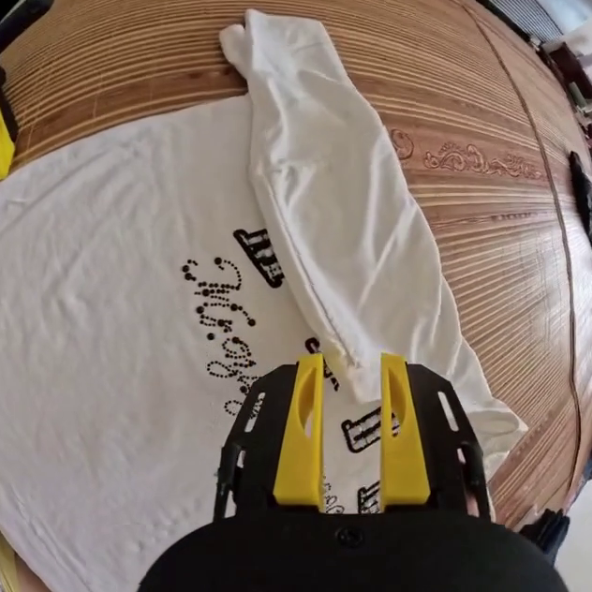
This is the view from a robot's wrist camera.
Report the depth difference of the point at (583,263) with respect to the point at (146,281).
10.8 inches.

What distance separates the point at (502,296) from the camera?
11.7 inches.

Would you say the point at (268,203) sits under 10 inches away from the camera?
Yes.

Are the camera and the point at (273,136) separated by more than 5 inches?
Yes.

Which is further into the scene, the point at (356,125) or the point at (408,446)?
The point at (356,125).

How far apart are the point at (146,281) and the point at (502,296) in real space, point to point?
16.3 inches.

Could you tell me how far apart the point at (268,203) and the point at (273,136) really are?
2.3 inches.

